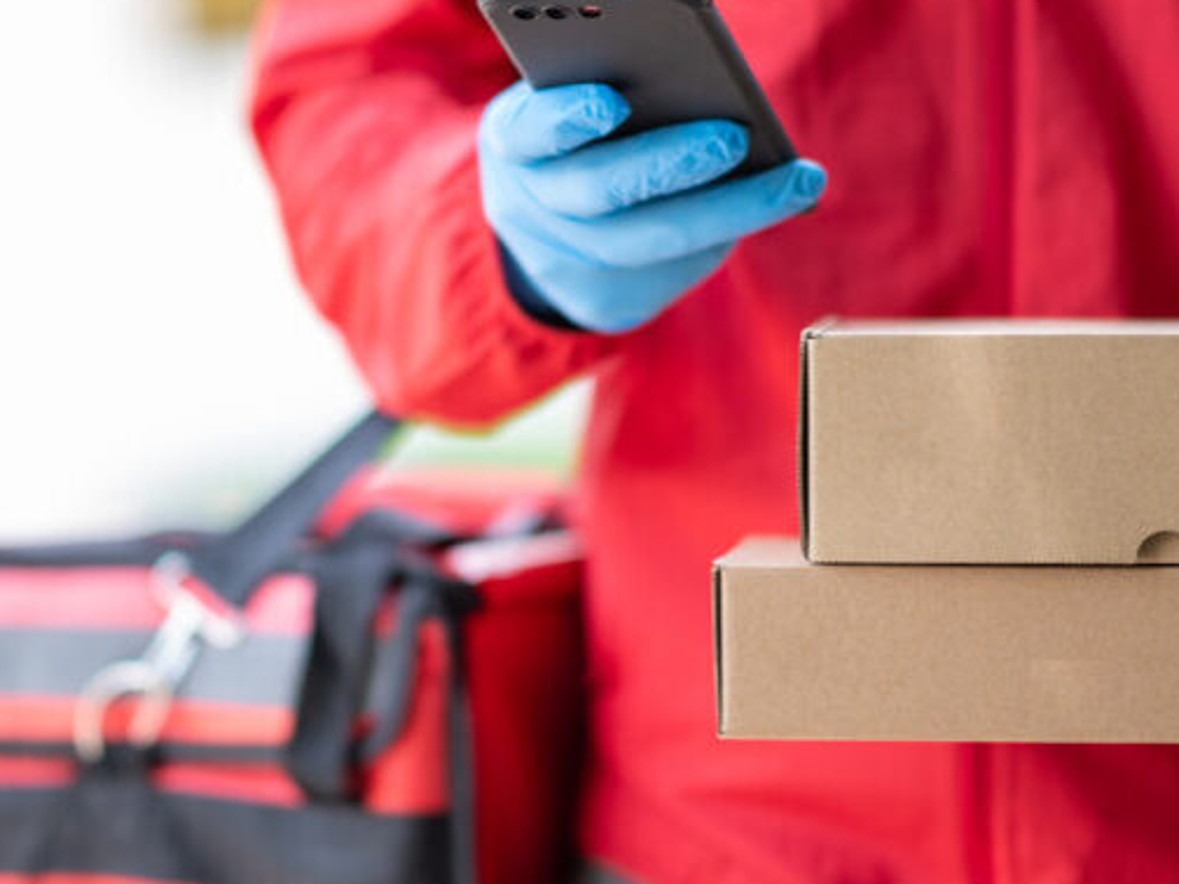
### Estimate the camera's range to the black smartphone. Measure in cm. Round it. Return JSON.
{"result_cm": 117}

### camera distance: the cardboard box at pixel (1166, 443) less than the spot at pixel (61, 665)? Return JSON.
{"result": true}

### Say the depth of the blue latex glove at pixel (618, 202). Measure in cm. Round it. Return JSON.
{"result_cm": 122}

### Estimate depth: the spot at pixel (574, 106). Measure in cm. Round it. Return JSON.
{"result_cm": 120}

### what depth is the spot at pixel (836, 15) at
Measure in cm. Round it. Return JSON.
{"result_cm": 133}

